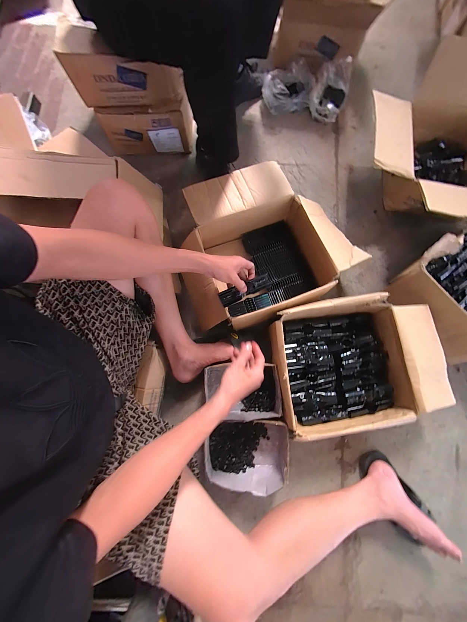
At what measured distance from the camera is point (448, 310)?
575 millimetres

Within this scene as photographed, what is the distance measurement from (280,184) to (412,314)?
0.519m

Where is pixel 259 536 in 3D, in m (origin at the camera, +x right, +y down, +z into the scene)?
(0.054, 0.447, 0.410)

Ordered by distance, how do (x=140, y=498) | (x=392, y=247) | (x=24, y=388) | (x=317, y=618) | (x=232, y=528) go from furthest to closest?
(x=392, y=247), (x=317, y=618), (x=232, y=528), (x=140, y=498), (x=24, y=388)

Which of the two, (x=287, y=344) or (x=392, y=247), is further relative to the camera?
(x=392, y=247)

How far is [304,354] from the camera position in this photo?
0.588 metres

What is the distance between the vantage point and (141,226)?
46.9 cm

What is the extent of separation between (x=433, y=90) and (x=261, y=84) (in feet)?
1.968

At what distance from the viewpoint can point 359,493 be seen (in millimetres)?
497

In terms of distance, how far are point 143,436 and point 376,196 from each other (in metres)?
1.016

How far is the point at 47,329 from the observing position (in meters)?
0.313

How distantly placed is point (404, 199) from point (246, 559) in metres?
1.023

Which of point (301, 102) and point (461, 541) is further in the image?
point (301, 102)

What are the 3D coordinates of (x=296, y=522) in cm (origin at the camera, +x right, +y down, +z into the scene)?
(13.3, 44.0, 42.8)

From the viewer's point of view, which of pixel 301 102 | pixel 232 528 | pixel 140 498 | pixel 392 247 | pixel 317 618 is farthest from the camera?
pixel 301 102

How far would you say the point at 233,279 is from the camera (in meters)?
0.497

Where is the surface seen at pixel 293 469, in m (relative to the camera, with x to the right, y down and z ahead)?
(0.168, 0.439, 0.575)

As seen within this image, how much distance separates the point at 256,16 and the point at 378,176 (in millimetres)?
584

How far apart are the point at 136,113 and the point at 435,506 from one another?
1464 mm

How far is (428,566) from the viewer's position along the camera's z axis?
0.526 m

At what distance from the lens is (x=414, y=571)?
1.714 feet

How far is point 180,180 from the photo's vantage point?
2.618ft

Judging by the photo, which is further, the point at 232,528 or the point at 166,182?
the point at 166,182
